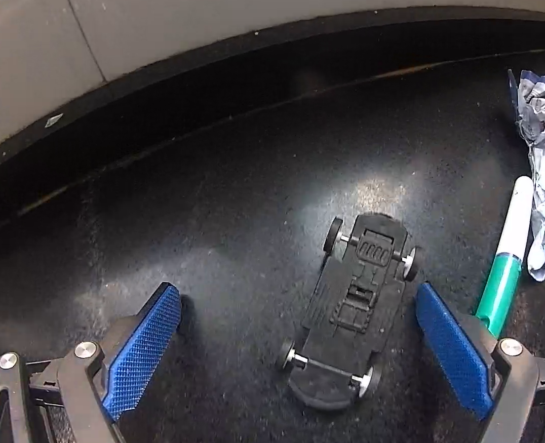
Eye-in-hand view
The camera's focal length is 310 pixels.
Which lies at the greater depth: the point at column 54, row 249 or the point at column 468, row 379?
point at column 54, row 249
need distance the point at column 199, row 150 to the point at column 468, row 379
Give it in centimeters. Digits only.
15.3
please estimate depth for the point at column 199, row 150
Give it in centimeters. Digits only.
15.7
What depth would a depth sensor at the camera report for the point at column 185, row 39 (centimeters)? Digits only.
12.9
quick q: the point at column 273, row 369 under 20 centimetres from the cam? Answer yes or no.
yes
Estimate how far from the lens the point at column 516, row 280 is. Give it in centimeters. Digits only.
10.2
In this picture, how far from the camera is the point at column 136, row 374 (centimeters)? Digits only.
7.8
